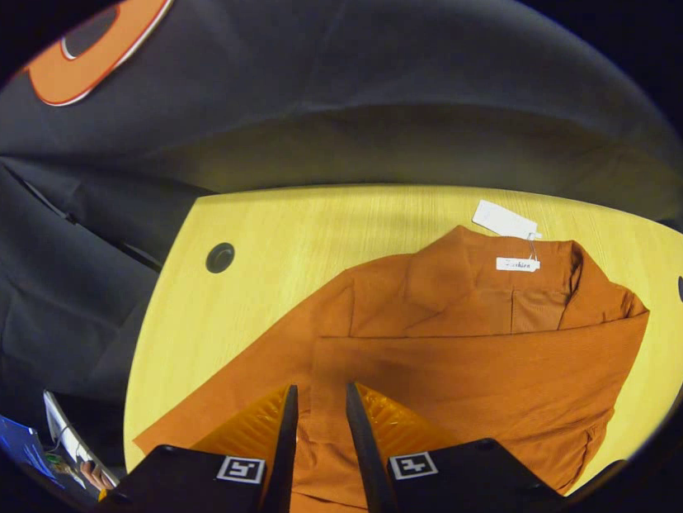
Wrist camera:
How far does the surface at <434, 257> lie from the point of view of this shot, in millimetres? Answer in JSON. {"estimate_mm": 289}
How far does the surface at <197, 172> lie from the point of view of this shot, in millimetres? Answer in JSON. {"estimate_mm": 359}
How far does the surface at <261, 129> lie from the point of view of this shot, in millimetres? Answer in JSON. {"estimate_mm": 244}
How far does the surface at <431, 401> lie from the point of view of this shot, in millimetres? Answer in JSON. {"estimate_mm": 213}
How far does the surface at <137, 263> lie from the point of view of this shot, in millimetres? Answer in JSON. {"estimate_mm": 535}
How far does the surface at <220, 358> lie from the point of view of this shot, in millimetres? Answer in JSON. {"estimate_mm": 307}
